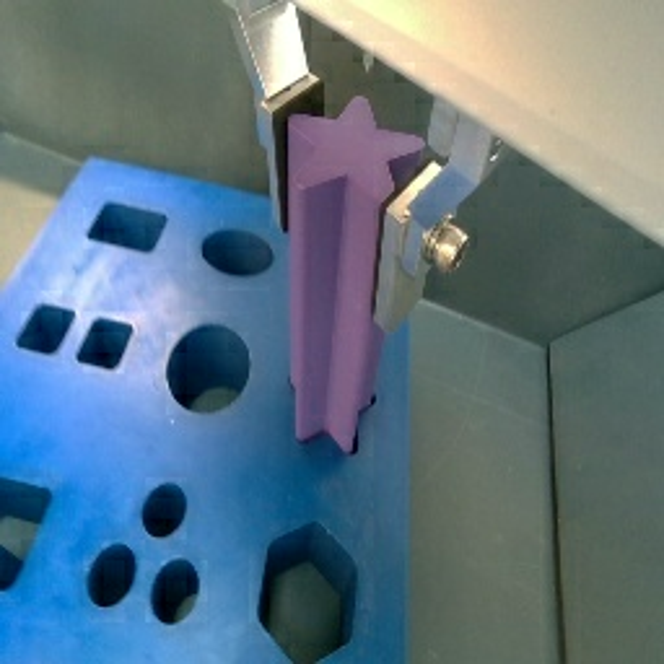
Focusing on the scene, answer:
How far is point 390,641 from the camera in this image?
0.537ft

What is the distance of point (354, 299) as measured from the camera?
0.14 m

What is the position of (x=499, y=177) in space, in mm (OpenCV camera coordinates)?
(119, -79, 275)

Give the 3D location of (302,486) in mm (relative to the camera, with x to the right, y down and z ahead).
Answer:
(-10, 54, 190)

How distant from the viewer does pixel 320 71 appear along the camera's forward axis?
0.909ft

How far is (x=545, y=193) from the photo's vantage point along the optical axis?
27.1cm

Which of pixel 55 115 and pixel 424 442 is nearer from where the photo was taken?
pixel 424 442

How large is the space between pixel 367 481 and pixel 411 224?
11.6cm

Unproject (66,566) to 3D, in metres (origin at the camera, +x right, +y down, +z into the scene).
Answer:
(-0.105, 0.071, 0.162)

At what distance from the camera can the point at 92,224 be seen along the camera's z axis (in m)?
0.25

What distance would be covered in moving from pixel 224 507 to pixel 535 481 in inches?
7.87

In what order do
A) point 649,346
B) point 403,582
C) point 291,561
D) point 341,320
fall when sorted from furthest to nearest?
point 649,346 > point 291,561 > point 403,582 > point 341,320

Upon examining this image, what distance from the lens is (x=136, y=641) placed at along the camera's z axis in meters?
0.15

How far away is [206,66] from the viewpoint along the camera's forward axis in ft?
0.96

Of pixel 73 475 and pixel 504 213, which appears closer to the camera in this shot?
pixel 73 475

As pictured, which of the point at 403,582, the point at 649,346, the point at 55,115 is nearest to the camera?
the point at 403,582

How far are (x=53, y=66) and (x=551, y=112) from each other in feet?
1.27

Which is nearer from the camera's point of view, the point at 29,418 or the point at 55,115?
the point at 29,418

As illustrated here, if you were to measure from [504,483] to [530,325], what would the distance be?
0.10 metres

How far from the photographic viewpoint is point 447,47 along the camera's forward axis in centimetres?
7.5

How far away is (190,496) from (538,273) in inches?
10.21

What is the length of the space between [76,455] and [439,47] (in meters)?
0.19

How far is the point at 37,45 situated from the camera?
321 mm
